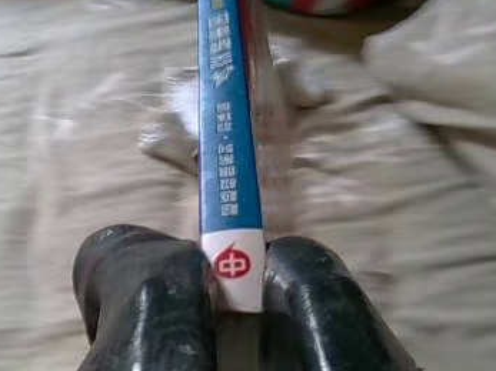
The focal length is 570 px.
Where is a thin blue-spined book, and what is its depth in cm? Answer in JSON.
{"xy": [222, 90], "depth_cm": 12.1}
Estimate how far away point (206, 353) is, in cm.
6.4
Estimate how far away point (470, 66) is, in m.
0.454
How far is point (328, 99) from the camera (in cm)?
58.0
